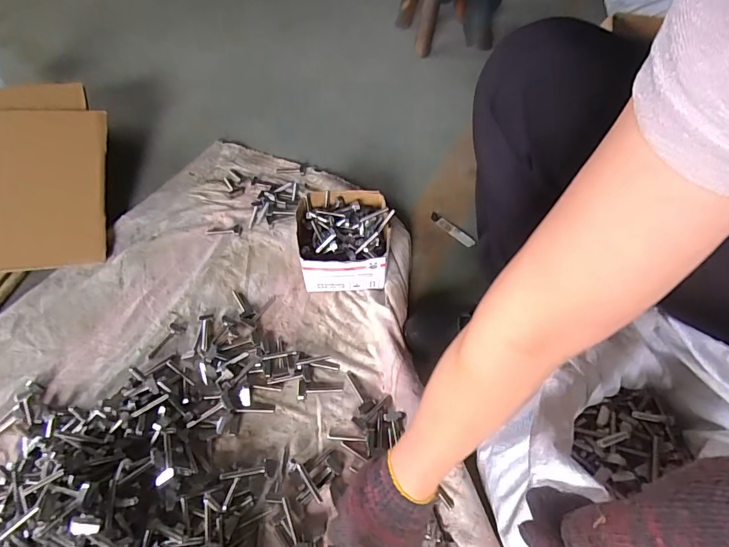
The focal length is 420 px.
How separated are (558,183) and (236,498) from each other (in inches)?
18.81

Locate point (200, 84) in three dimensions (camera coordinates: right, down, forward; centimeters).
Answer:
(-59.7, -68.8, 154.2)

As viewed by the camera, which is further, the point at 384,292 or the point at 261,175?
the point at 261,175

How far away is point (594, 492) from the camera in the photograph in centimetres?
34.9

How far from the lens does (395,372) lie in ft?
1.857

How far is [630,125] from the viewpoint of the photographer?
0.202 m

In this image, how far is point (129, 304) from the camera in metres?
0.671

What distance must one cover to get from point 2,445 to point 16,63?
120.3 centimetres

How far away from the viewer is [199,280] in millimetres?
701

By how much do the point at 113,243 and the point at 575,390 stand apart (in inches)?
29.45

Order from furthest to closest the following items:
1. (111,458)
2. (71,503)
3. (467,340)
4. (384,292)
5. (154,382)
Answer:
(384,292), (154,382), (111,458), (71,503), (467,340)

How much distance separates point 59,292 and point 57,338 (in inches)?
3.54

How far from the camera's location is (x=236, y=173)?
0.860m

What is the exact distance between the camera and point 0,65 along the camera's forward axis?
120.3 cm

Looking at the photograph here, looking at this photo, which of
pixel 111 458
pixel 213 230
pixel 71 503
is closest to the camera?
pixel 71 503

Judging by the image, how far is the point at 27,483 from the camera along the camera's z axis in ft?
1.604

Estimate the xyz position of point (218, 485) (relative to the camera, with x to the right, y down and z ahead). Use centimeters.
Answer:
(-17.2, 25.0, 50.1)

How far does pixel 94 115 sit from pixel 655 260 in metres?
0.937

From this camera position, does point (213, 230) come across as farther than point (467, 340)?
Yes

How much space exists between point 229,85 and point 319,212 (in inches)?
42.99

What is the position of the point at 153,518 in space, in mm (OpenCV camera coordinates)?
(-232, 269, 466)

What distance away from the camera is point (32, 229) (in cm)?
79.6

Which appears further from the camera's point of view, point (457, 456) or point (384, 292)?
point (384, 292)
